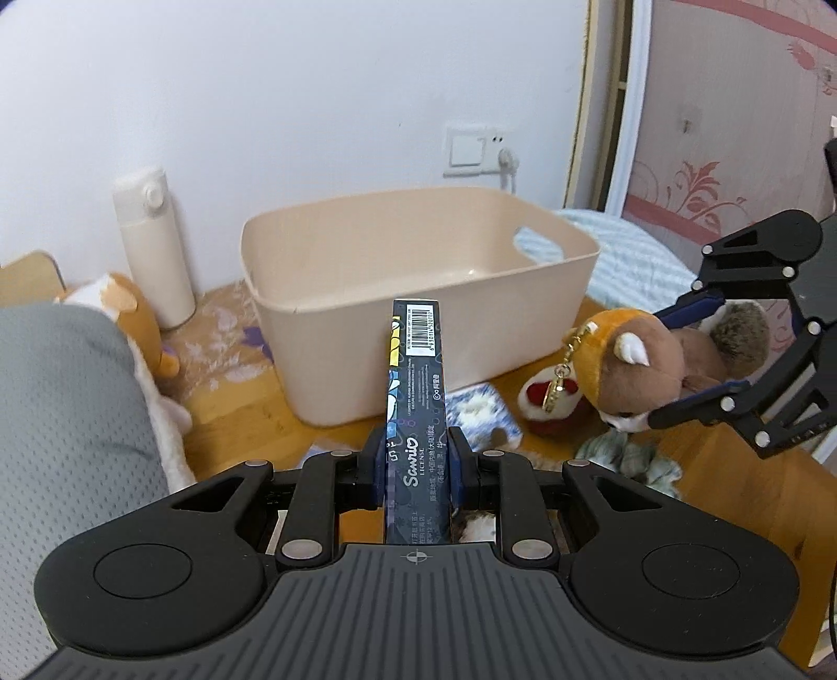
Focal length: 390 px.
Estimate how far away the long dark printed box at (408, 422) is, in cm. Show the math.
True span ≈ 2.0 cm
Edge pixels: (386, 422), (445, 422)
Span in pixels = 445 − 386 = 59 px
Distance = focal length × true span ÷ span in pixels = 390 × 2.0 ÷ 59 = 13.2 cm
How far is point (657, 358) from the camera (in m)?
0.175
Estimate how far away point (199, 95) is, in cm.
32.0
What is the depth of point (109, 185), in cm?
30.5
